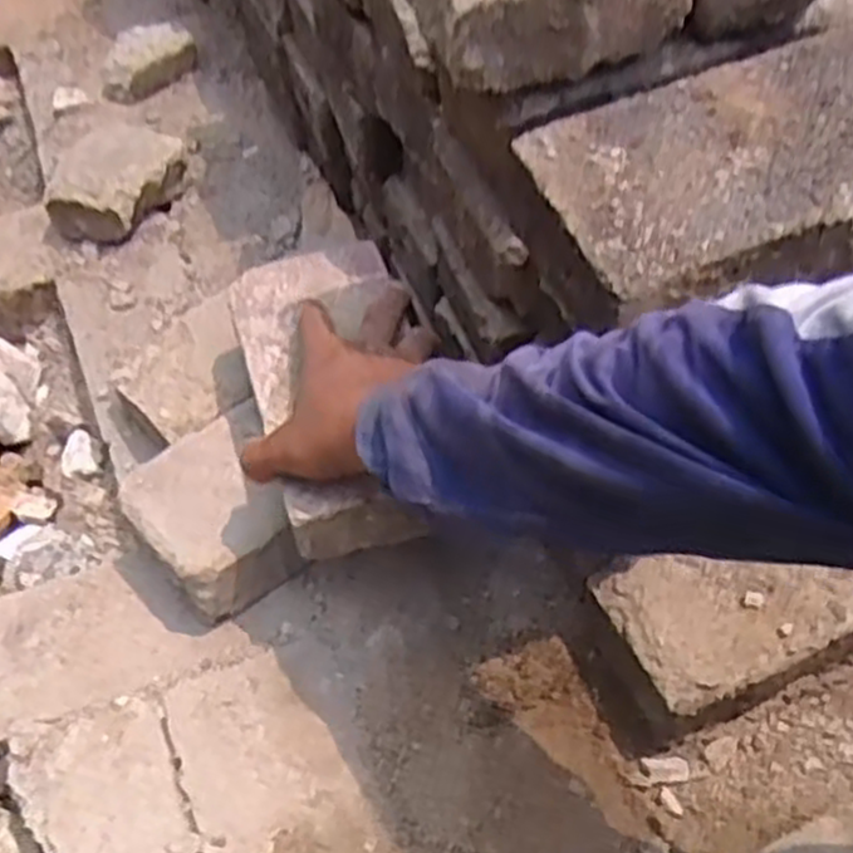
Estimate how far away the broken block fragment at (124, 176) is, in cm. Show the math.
Endpoints: (47, 183), (180, 183)
Physical size ≈ 12.0 cm
Size in pixels = 180 − 47 = 133 px
Focal length ≈ 970 px
Depth = focal length × physical size / size in pixels = 970 × 12.0 / 133 = 87.5 cm
